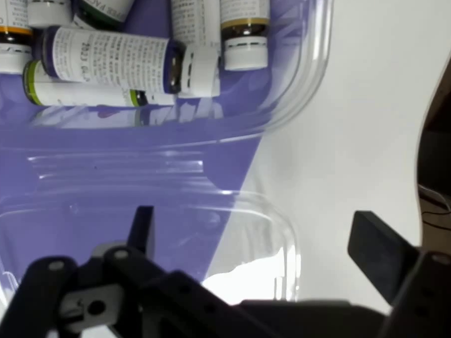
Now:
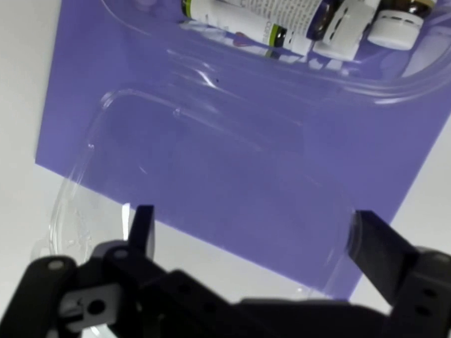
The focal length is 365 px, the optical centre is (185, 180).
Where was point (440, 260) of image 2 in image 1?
on the gripper
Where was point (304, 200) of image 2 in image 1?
hidden
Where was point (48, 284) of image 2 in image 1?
on the gripper
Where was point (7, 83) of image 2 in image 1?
out of view
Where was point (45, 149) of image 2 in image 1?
out of view
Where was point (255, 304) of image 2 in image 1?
on the gripper
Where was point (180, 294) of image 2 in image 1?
on the gripper
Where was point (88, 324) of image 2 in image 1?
on the gripper
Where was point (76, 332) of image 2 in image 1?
on the gripper
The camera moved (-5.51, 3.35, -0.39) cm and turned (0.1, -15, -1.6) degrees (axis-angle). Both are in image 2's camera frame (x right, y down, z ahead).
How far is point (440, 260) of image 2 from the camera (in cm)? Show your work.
Same point in image 1: it moves with the camera, so can't triangulate
Depth ≈ 11.4 cm
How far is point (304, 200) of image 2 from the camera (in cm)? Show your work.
Same point in image 1: hidden, so can't triangulate
Depth ≈ 23.9 cm
